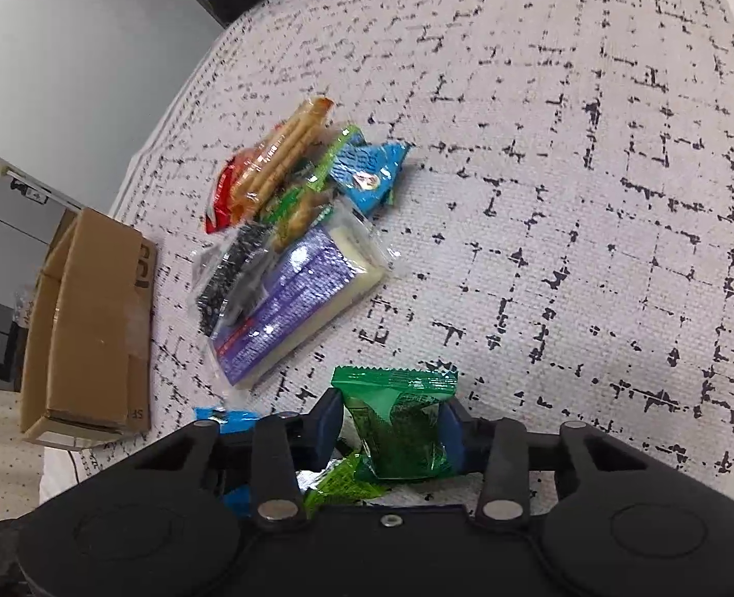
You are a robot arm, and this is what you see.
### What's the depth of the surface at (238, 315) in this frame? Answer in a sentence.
The camera is separated from the surface at (238, 315) by 0.211 meters.

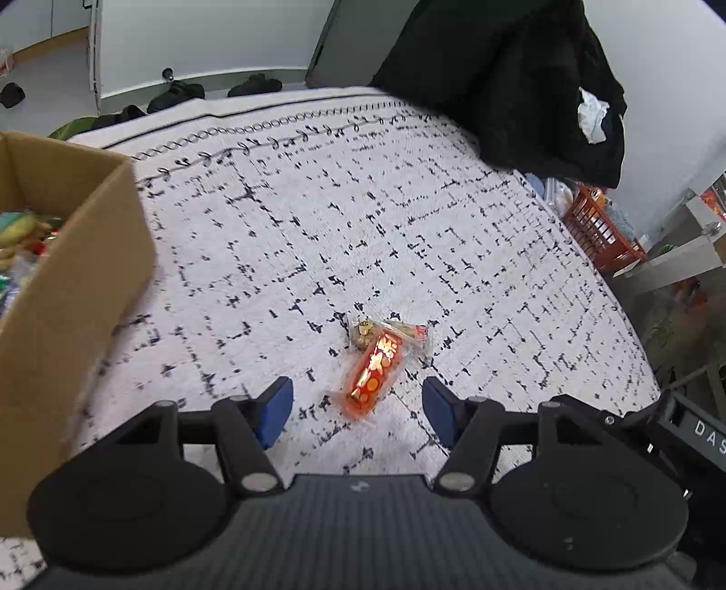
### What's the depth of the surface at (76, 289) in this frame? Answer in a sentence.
The camera is separated from the surface at (76, 289) by 0.112 meters.

